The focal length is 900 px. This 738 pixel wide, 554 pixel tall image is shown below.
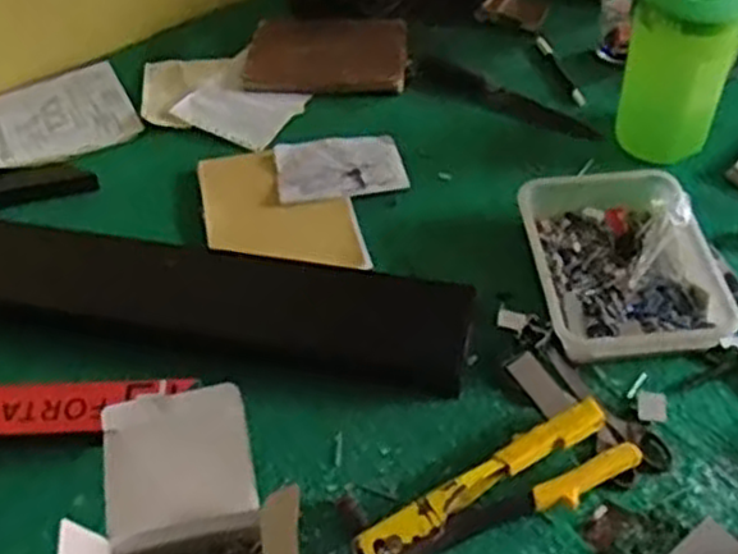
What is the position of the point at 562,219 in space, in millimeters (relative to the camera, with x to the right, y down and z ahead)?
(208, -62, 977)

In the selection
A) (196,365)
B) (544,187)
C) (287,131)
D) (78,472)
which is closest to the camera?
(78,472)

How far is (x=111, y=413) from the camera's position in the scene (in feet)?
2.404

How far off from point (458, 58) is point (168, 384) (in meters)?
0.629

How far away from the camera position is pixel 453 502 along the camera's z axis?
76.1 centimetres

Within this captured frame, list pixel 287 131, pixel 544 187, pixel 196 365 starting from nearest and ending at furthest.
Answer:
1. pixel 196 365
2. pixel 544 187
3. pixel 287 131

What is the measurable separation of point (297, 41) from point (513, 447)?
2.180 feet

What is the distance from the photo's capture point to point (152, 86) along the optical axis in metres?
1.171

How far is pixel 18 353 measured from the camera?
899 millimetres

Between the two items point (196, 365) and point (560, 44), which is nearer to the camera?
point (196, 365)

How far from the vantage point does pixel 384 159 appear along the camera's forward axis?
41.82 inches

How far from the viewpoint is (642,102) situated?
3.386 ft

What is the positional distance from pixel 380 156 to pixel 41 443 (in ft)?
1.632

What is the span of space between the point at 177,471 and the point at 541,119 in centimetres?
64.8

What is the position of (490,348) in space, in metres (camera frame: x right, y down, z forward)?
(0.117, 0.069, 0.878)

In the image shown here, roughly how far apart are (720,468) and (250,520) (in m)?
0.409

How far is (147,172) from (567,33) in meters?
0.582

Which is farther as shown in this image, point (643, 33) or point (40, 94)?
point (40, 94)

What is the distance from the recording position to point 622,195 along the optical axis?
0.982 meters

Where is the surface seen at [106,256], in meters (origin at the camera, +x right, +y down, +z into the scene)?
(-0.278, -0.022, 0.949)

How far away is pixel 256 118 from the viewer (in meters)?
1.126

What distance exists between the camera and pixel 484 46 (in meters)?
1.220

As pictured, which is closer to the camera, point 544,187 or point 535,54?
point 544,187
